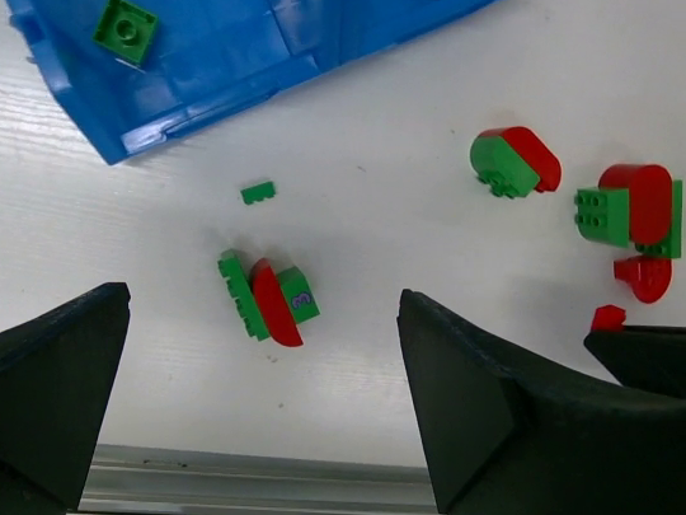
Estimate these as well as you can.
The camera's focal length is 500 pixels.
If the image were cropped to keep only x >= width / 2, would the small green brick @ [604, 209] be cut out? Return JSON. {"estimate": "no"}
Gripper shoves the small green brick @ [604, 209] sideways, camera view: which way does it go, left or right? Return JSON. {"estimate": "right"}
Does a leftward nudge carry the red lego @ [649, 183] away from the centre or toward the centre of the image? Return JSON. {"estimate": "toward the centre"}
